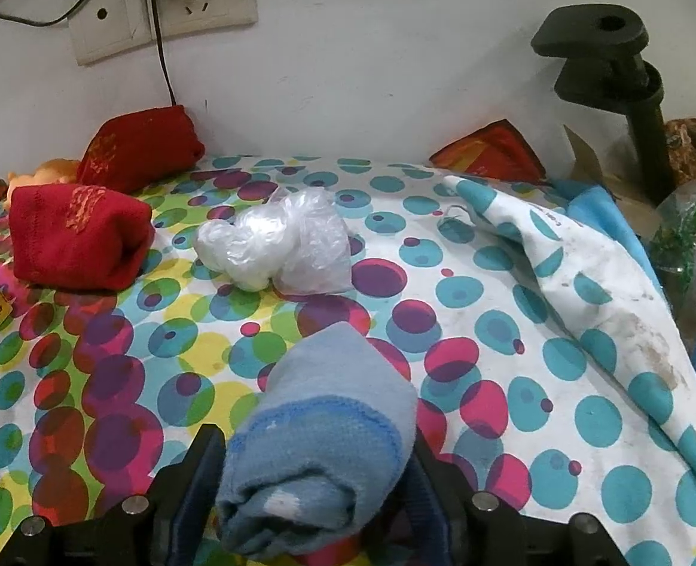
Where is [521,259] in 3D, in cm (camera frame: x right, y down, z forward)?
(10.3, -1.7, 20.3)

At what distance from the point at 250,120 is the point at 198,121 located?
0.05 m

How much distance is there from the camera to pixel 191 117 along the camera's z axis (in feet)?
0.90

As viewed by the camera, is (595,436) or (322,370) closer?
(322,370)

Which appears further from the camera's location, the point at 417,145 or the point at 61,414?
the point at 417,145

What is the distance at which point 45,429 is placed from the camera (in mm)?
113

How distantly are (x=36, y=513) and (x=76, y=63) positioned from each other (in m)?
0.36

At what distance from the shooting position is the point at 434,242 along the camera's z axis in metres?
0.21

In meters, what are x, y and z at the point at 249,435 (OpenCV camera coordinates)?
(-0.023, 0.036, 0.081)

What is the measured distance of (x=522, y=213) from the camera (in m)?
0.17

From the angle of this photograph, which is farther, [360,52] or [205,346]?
[360,52]

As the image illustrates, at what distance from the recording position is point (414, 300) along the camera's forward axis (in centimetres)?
17.5

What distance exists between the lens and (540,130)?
0.825ft

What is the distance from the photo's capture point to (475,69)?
0.23 meters

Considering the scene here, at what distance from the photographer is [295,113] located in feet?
0.89

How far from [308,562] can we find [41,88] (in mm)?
441

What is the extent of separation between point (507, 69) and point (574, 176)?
0.350ft
